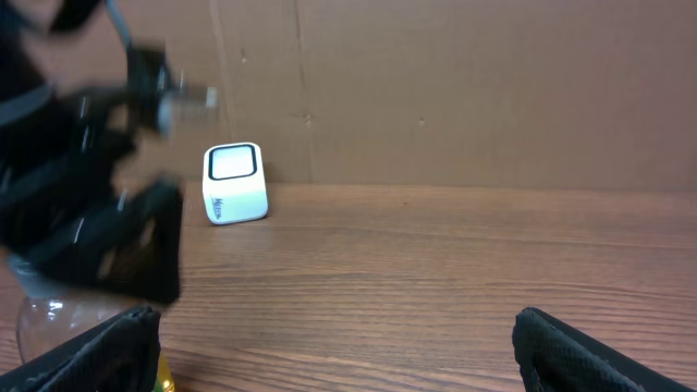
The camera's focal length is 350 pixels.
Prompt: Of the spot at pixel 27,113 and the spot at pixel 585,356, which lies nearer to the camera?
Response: The spot at pixel 585,356.

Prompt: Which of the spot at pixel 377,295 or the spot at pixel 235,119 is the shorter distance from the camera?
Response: The spot at pixel 377,295.

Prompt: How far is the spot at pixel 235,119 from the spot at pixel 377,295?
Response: Approximately 427 millimetres.

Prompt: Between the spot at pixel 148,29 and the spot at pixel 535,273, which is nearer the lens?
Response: The spot at pixel 535,273.

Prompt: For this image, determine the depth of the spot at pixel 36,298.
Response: Approximately 186 millimetres.

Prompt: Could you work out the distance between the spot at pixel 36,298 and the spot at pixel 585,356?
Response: Approximately 243 millimetres.

